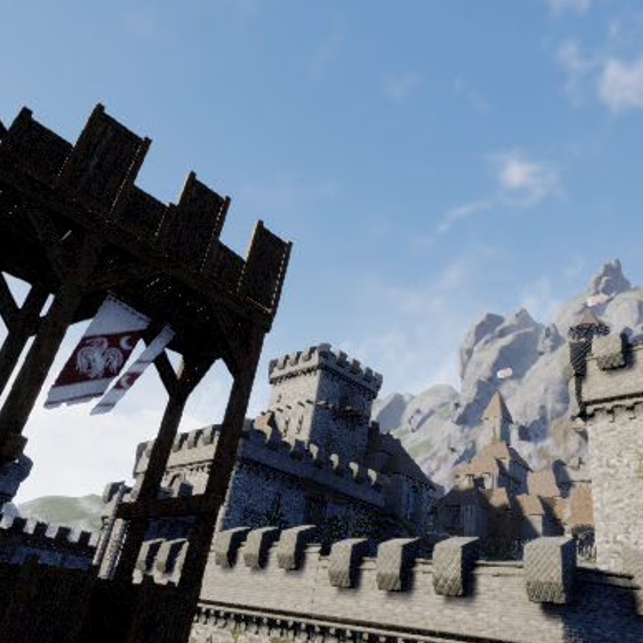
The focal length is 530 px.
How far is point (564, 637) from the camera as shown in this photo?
16.4 meters

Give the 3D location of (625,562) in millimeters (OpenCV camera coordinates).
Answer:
(10700, 8485, 17534)

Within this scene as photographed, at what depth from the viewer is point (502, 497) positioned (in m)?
67.2

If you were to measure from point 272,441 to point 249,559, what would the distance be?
20.7 metres

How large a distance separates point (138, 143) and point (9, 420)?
603cm

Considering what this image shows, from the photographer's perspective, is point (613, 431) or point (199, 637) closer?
point (613, 431)

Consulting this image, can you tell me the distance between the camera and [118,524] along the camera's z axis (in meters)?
49.8

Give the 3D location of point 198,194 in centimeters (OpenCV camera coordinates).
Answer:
(-269, -277, 1211)

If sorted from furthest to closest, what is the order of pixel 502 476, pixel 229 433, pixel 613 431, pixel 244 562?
pixel 502 476 → pixel 244 562 → pixel 613 431 → pixel 229 433

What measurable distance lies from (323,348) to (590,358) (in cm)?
4081

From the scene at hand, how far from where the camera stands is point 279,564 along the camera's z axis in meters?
27.2

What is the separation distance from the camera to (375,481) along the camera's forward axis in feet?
189

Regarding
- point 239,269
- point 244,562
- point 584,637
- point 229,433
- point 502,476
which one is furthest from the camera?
point 502,476

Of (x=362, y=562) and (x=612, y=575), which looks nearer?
(x=612, y=575)

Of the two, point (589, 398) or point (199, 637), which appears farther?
point (199, 637)

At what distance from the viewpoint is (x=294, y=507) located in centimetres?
5035

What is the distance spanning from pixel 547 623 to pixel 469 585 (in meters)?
3.22

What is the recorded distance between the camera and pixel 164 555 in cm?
3551

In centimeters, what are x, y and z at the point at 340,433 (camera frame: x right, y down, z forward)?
(248, 1395, 6500)

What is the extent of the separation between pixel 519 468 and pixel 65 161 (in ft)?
259

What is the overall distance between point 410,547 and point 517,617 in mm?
5555

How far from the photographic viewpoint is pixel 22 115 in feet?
32.2

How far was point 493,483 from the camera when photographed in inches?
2823
